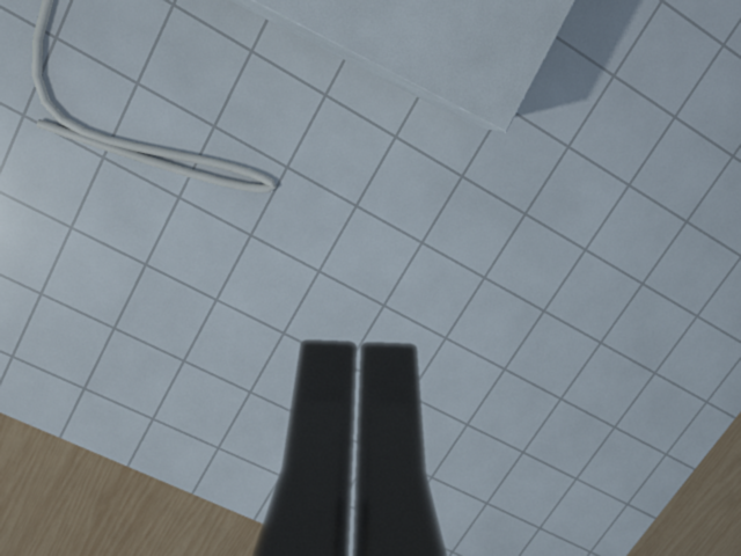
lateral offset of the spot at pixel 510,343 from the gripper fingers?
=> right by 10.6 cm
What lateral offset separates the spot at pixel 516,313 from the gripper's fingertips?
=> right by 10.9 cm
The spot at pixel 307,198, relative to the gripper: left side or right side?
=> left
